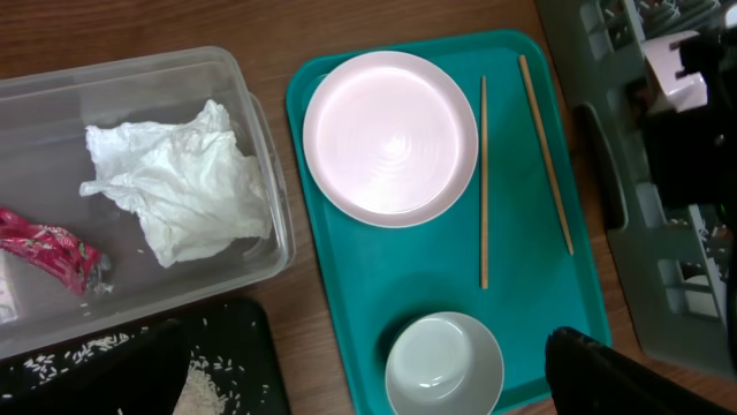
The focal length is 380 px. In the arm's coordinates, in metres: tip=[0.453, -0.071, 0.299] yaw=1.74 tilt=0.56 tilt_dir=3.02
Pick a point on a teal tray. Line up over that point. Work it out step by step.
Teal tray: at (400, 272)
Going straight down, the gripper lands at: (315, 262)
Error right in the picture ≈ 0.091 m
Error up in the picture ≈ -0.009 m
Picture right, in the arm's axes = (cos(yaw), sin(yaw)) = (cos(1.74), sin(1.74)) = (-0.168, 0.986)
Picture up, in the arm's axes = (-sin(yaw), cos(yaw)) = (-0.986, -0.168)
Move = error right × picture right + error up × picture up = 0.091 × (-0.168, 0.986) + (-0.009) × (-0.986, -0.168) = (-0.006, 0.091) m
Goal = tip + move = (0.453, -0.071) + (-0.006, 0.091) = (0.447, 0.020) m
Length of the move = √((-0.006)² + 0.091²) = 0.091 m
Lined up already (within 0.02 m)? 0.091 ≥ 0.02, so no
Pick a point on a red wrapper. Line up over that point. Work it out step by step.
Red wrapper: at (39, 242)
Going straight down, the gripper lands at: (315, 262)
Error right in the picture ≈ -0.241 m
Error up in the picture ≈ 0.019 m
Picture right, in the arm's axes = (cos(yaw), sin(yaw)) = (cos(1.74), sin(1.74)) = (-0.168, 0.986)
Picture up, in the arm's axes = (-sin(yaw), cos(yaw)) = (-0.986, -0.168)
Move = error right × picture right + error up × picture up = -0.241 × (-0.168, 0.986) + 0.019 × (-0.986, -0.168) = (0.022, -0.241) m
Goal = tip + move = (0.453, -0.071) + (0.022, -0.241) = (0.475, -0.312) m
Length of the move = √(0.022² + (-0.241)²) = 0.242 m
Lined up already (within 0.02 m)? 0.242 ≥ 0.02, so no
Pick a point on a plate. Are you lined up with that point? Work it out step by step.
Plate: at (389, 120)
Going straight down, the gripper lands at: (315, 262)
Error right in the picture ≈ 0.076 m
Error up in the picture ≈ 0.155 m
Picture right, in the arm's axes = (cos(yaw), sin(yaw)) = (cos(1.74), sin(1.74)) = (-0.168, 0.986)
Picture up, in the arm's axes = (-sin(yaw), cos(yaw)) = (-0.986, -0.168)
Move = error right × picture right + error up × picture up = 0.076 × (-0.168, 0.986) + 0.155 × (-0.986, -0.168) = (-0.166, 0.049) m
Goal = tip + move = (0.453, -0.071) + (-0.166, 0.049) = (0.287, -0.022) m
Length of the move = √((-0.166)² + 0.049²) = 0.173 m
Lined up (within 0.02 m)? 0.173 ≥ 0.02, so no
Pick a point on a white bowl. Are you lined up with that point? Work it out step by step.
White bowl: at (446, 362)
Going straight down, the gripper lands at: (315, 262)
Error right in the picture ≈ 0.141 m
Error up in the picture ≈ -0.105 m
Picture right, in the arm's axes = (cos(yaw), sin(yaw)) = (cos(1.74), sin(1.74)) = (-0.168, 0.986)
Picture up, in the arm's axes = (-sin(yaw), cos(yaw)) = (-0.986, -0.168)
Move = error right × picture right + error up × picture up = 0.141 × (-0.168, 0.986) + (-0.105) × (-0.986, -0.168) = (0.080, 0.157) m
Goal = tip + move = (0.453, -0.071) + (0.080, 0.157) = (0.533, 0.086) m
Length of the move = √(0.080² + 0.157²) = 0.176 m
Lined up (within 0.02 m)? 0.176 ≥ 0.02, so no
